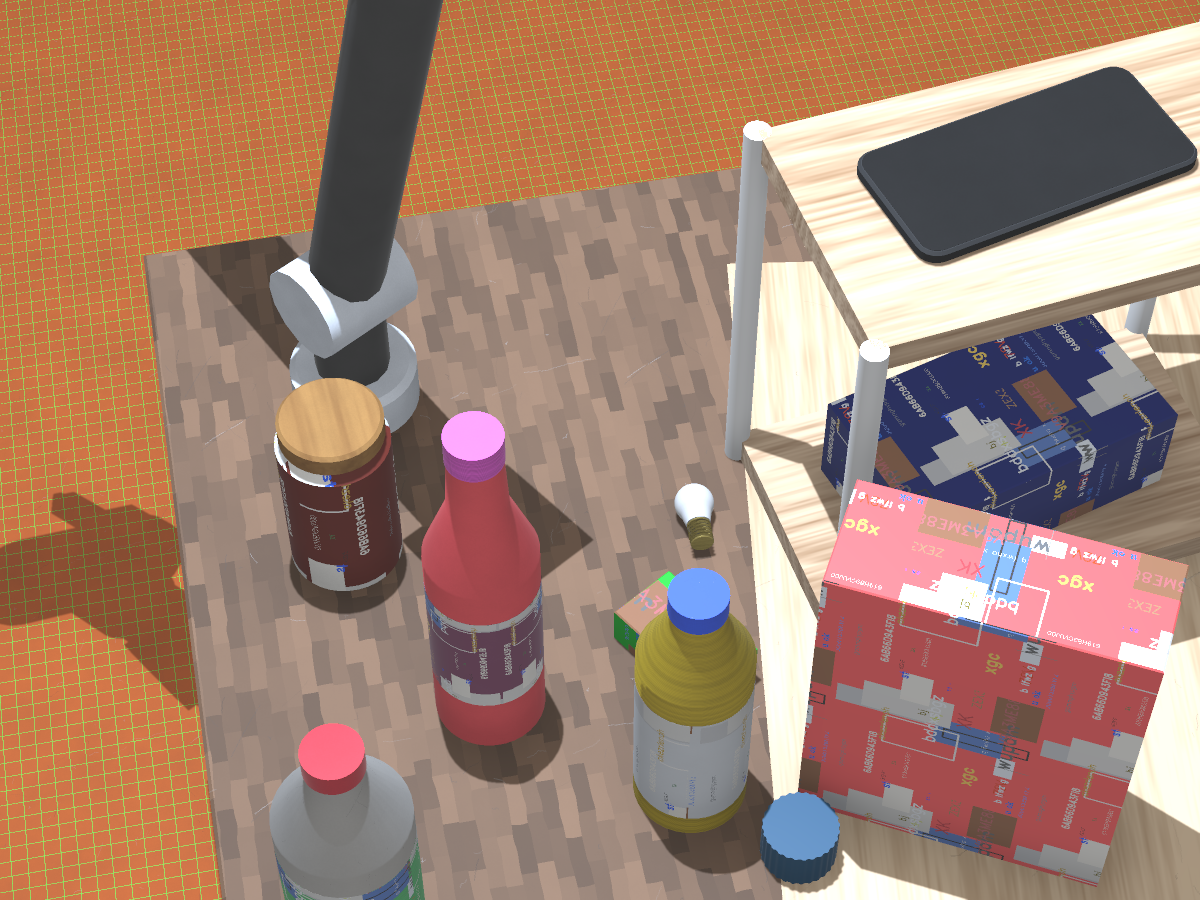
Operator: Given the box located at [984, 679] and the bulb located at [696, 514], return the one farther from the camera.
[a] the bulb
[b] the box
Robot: [a]
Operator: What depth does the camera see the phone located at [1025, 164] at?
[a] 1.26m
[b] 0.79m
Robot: [a]
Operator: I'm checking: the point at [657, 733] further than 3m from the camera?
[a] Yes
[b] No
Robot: [b]
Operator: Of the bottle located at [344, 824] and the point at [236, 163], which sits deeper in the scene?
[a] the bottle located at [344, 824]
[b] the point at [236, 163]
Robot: [b]
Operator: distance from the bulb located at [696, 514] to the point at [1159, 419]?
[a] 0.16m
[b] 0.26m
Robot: [b]
